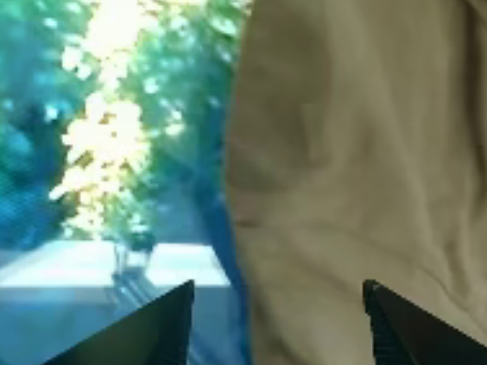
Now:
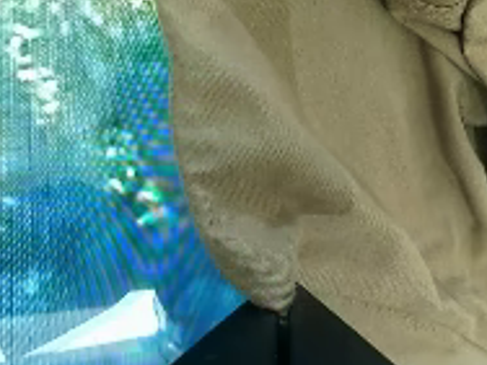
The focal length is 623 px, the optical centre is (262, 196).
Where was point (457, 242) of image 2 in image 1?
[464, 199]
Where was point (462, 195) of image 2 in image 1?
[477, 158]
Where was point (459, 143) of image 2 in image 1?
[486, 110]
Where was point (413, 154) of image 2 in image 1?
[445, 111]
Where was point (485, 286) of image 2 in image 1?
[479, 244]
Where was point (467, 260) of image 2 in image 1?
[469, 218]
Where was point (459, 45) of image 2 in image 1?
out of view
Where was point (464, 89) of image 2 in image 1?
out of view
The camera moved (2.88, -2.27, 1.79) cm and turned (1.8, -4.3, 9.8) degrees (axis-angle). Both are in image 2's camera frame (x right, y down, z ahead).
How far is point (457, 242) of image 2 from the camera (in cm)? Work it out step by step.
In image 1: (464, 199)
Lens distortion: small
With the camera's turn undone = (464, 199) rotated by (-1.8, 4.3, -9.8) degrees = (516, 179)
Disparity in y = 179 - 242 = -63 px
Pixels from centre = 179 - 196 = -17 px
Depth = (focal length · move down - pixels from centre · move ahead) / disparity = (623 · (-2.27) - (-17) · 1.79) / (-63) = (-1414.21 - (-30.43)) / (-63) = -1383.78 / (-63) = 22.0 cm
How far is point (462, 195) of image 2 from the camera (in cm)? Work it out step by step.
In image 1: (477, 158)
Lens distortion: small
With the camera's turn undone = (477, 158) rotated by (-1.8, 4.3, -9.8) degrees = (522, 136)
Disparity in x = 522 - 462 = 60 px
Pixels from centre = 522 - 262 = 260 px
Depth = (focal length · move right - pixels from centre · move ahead) / disparity = (623 · 2.88 - 260 · 1.79) / 60 = (1794.24 - 465.4) / 60 = 1328.84 / 60 = 22.1 cm
